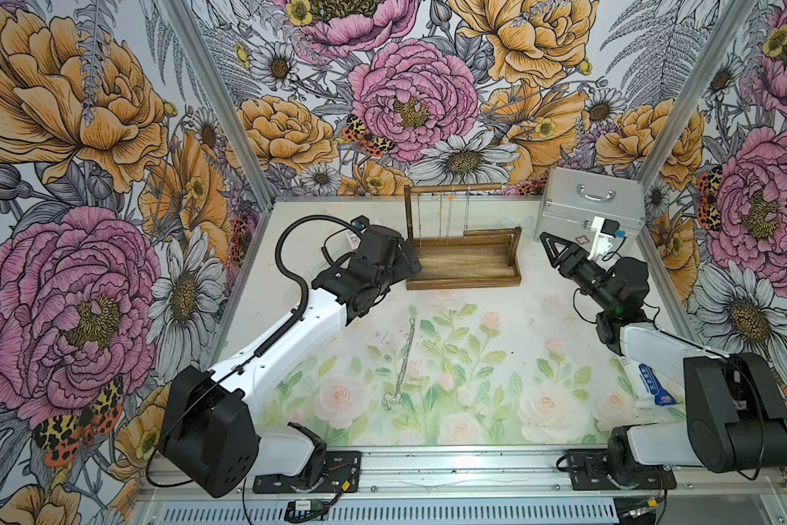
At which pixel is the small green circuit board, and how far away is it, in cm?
(296, 508), 73.1 cm
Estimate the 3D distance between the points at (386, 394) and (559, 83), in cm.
86.2
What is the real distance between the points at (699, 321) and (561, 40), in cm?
78.2
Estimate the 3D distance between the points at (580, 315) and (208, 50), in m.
1.030
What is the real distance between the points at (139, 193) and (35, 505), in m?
0.500
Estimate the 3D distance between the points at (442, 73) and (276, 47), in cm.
39.7
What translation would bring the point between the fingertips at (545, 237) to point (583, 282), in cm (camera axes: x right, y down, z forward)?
5.3, 8.7, -8.3
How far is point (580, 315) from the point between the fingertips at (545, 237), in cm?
17.8
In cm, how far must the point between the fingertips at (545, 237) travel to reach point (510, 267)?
23.8
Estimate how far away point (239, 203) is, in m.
1.122
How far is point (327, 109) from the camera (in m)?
1.032
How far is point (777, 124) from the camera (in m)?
0.763
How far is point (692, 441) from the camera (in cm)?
47.5
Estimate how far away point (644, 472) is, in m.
0.691
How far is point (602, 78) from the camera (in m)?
0.975
